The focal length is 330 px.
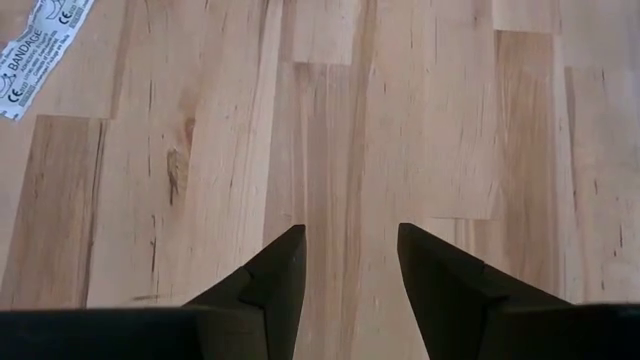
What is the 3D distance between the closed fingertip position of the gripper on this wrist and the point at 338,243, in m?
0.067

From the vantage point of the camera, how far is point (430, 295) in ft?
0.264

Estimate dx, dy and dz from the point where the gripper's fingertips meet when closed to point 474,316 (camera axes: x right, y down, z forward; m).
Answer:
(0.018, 0.008, -0.047)

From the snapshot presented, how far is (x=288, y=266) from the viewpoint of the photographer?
0.075 metres

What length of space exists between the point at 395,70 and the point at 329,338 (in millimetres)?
154

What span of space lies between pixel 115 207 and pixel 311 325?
0.122 m

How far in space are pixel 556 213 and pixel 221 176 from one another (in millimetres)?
189

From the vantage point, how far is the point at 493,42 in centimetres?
19.9

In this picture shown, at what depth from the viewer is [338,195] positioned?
0.587ft

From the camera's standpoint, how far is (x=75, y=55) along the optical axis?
0.611 ft

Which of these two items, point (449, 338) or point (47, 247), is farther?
point (47, 247)

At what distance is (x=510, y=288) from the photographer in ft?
0.206

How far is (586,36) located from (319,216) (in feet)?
0.663

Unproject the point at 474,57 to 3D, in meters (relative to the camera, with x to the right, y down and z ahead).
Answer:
(0.090, -0.075, 0.196)

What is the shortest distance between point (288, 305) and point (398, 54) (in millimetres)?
167

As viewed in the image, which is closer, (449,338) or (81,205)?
(449,338)

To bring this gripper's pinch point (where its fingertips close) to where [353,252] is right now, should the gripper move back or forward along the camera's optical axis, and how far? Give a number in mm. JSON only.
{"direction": "forward", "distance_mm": 65}

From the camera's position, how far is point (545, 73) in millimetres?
197

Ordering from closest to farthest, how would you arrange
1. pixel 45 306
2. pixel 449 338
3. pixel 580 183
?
1. pixel 449 338
2. pixel 45 306
3. pixel 580 183

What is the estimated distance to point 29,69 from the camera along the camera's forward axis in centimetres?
18.3

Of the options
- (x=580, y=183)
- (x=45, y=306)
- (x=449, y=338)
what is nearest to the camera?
(x=449, y=338)

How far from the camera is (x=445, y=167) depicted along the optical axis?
7.24 inches

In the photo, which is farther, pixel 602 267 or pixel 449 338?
pixel 602 267

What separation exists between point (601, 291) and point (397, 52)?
0.176 m

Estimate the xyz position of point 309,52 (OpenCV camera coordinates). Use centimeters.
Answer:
(-1.0, -7.6, 19.2)

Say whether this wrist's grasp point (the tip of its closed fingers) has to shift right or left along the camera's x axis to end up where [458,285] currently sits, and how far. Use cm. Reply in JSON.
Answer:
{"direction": "right", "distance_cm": 1.7}

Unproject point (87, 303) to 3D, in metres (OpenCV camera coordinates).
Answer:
(-0.123, 0.063, 0.164)
